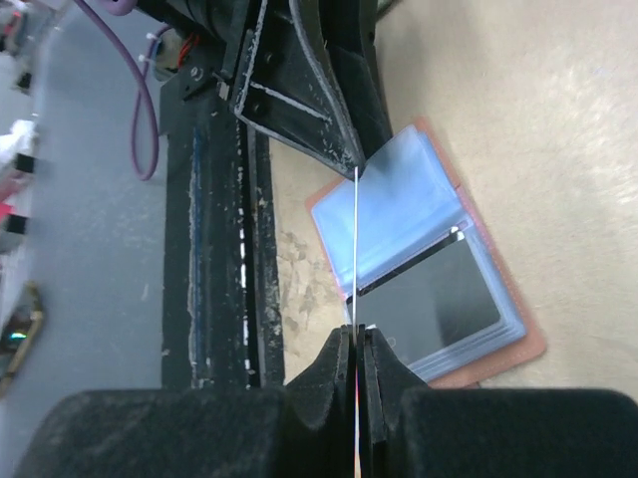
the depth at the surface at (19,423)? 58.0 cm.
Taking the surface at (405,306) as the closer one, how much farther is the surface at (8,177)? 55.3 cm.
Compute the depth of the surface at (244,66) in camera coordinates. 24.6 cm.
Is the separation between the surface at (487,151) and the camera under 57 cm? Yep.
Is the separation between the surface at (548,141) and the camera under 52 cm? Yep.
